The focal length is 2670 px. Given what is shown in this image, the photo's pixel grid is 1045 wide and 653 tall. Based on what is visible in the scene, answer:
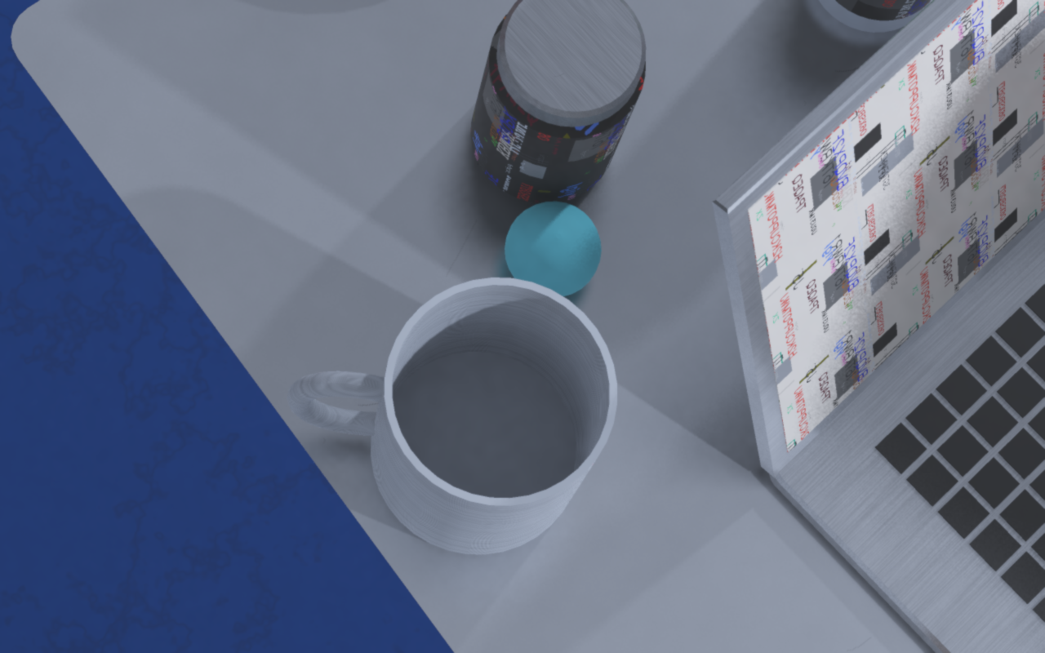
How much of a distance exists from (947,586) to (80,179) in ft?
3.488

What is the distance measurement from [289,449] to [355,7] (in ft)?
2.808

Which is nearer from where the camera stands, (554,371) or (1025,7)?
(1025,7)

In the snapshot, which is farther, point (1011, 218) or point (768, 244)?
point (1011, 218)

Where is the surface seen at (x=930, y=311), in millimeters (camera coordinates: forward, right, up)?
(1143, 175, 6)

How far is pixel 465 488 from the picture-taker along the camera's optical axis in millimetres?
1125

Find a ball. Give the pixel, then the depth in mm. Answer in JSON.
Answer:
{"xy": [553, 247], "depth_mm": 1117}

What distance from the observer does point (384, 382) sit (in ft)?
3.351

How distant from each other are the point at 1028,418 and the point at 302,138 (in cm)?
33.7

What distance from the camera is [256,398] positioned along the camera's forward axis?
6.569ft

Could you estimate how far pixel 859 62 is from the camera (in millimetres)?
1196

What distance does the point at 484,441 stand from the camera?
113.1 cm

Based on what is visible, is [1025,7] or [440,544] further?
[440,544]

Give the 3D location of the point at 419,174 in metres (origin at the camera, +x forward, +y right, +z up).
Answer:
(1.162, -0.045, 0.066)

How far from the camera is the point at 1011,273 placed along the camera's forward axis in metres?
1.165

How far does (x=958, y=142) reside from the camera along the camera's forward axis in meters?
1.057

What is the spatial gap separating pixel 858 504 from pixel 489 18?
0.883ft

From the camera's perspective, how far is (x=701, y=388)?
3.776ft
